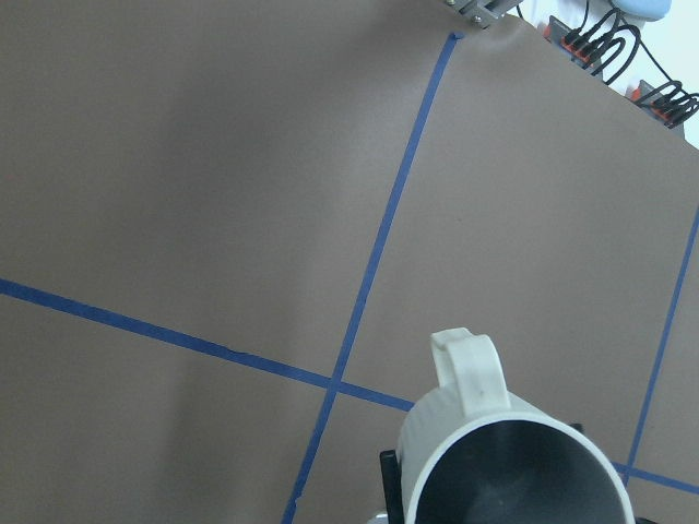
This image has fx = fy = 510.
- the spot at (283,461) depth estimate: 43 centimetres
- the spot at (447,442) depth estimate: 18 centimetres
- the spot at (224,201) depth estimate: 41 centimetres
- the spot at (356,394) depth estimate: 46 centimetres
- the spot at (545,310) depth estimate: 54 centimetres
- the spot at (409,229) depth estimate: 48 centimetres
